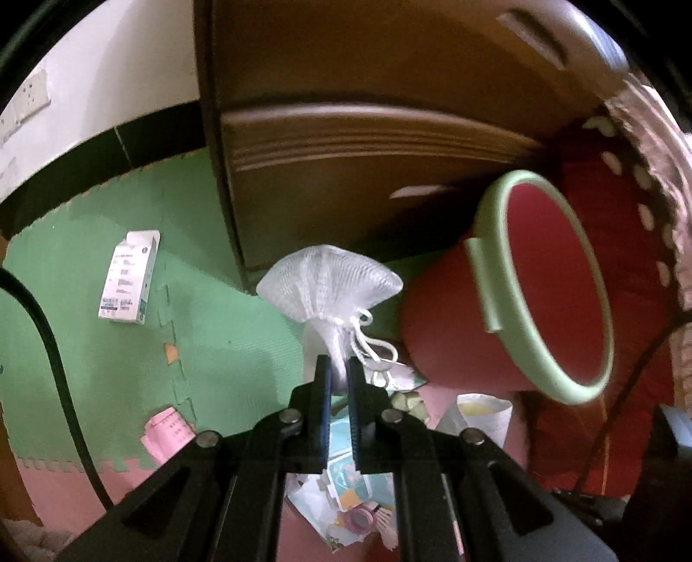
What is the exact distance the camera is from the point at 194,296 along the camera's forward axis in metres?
0.352

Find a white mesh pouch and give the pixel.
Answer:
(328, 280)

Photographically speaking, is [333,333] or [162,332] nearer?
[333,333]

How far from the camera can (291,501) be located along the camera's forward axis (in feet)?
0.898

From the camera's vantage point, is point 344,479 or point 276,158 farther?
point 344,479

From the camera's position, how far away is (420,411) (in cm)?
36.5

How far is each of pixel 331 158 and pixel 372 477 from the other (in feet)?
1.280

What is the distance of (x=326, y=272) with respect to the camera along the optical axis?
140mm

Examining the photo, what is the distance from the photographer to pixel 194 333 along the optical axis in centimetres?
33.6

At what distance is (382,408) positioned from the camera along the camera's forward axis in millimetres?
86

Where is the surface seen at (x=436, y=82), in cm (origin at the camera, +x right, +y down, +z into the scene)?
(6.5, -13.7, 12.5)

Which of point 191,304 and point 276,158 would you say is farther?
point 191,304

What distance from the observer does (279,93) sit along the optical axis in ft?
0.360

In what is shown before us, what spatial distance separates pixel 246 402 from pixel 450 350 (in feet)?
0.898

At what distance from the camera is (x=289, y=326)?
371 mm

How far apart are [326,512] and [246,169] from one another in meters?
0.417

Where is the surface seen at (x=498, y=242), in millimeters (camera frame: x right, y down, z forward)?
(131, -39, 183)

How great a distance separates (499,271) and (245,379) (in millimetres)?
326
